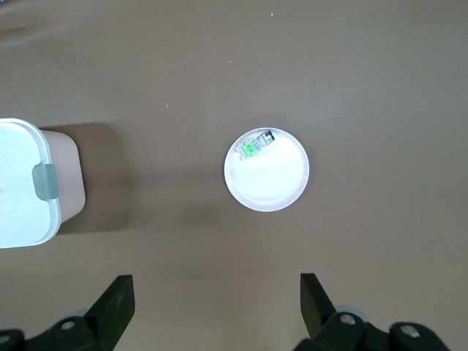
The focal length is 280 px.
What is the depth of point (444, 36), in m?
0.57
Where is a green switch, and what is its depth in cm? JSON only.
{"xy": [254, 145], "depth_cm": 59.9}
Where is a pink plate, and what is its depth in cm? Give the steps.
Pixel: (266, 169)
Opposite edges: (224, 169), (309, 169)
Size in the image = 309 − 224 = 85 px
Real size ≈ 18.7 cm
Distance = focal length × real size / size in the image = 280 × 18.7 / 85 = 61.6 cm
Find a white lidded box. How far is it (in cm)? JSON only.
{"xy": [30, 183], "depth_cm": 50.9}
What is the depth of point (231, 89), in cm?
61.3
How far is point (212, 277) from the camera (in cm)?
68.0
